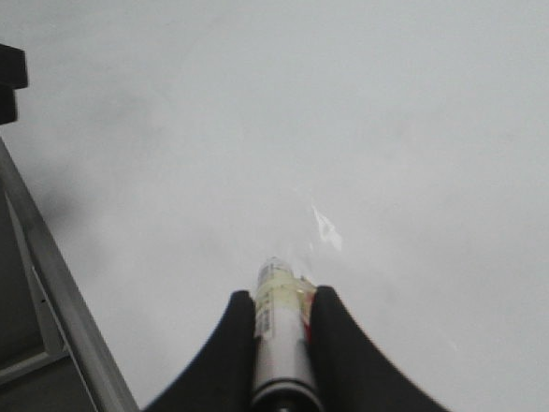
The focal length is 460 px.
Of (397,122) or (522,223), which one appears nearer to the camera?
(522,223)

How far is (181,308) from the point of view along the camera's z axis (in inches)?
11.39

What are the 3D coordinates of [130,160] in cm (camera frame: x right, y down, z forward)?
(-11.4, -3.6, 36.5)

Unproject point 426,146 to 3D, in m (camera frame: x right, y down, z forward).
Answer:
(0.079, -0.031, 0.235)

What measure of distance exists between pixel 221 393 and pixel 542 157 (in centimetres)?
19.1

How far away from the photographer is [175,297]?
0.966ft

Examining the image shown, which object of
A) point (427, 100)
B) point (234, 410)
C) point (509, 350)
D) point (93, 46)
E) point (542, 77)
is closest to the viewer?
point (234, 410)

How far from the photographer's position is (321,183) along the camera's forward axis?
264 millimetres

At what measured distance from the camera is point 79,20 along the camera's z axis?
1.587 feet

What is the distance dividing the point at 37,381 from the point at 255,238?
44.66 inches

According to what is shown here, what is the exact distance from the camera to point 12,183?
1.454ft

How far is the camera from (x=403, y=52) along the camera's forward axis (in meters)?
0.260

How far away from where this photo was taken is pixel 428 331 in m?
0.210

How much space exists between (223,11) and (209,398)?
34.5 centimetres

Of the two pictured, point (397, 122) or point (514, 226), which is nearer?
point (514, 226)

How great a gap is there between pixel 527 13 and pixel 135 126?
284 mm

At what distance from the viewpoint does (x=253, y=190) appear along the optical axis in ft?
0.949

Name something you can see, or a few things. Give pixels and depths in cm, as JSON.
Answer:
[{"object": "white marker", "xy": [280, 332], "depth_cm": 10.1}]
